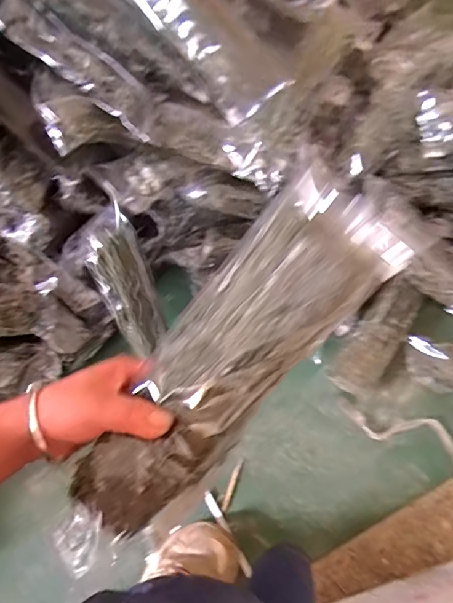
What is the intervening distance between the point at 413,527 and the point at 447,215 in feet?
1.61

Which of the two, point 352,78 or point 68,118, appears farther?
point 352,78

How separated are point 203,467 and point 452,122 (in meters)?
0.64

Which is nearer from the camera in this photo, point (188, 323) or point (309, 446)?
point (188, 323)

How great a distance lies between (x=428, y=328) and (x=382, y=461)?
0.25 m

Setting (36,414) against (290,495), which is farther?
(290,495)

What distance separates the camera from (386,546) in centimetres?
61.8

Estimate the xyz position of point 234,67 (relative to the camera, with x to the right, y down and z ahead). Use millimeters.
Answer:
(9, -291, 592)

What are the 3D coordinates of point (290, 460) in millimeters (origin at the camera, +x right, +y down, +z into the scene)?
(95, 237, 669)

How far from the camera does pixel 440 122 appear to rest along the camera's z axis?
68.8 cm

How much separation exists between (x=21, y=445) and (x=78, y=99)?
0.43m

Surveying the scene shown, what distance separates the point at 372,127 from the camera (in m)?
0.71

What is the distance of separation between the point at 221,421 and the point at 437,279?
1.870ft

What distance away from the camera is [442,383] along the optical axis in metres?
0.71

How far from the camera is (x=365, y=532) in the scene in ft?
2.06

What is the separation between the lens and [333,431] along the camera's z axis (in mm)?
684

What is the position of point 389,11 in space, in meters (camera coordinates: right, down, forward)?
(0.340, -0.604, 1.007)

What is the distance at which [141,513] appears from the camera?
28.2cm

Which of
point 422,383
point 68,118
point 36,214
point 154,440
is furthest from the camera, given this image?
point 422,383

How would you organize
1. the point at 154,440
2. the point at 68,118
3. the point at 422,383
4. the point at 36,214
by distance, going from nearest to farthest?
the point at 154,440 < the point at 68,118 < the point at 36,214 < the point at 422,383

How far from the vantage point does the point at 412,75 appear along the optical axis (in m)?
0.71

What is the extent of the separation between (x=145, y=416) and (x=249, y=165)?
1.446 ft

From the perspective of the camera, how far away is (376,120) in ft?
2.33
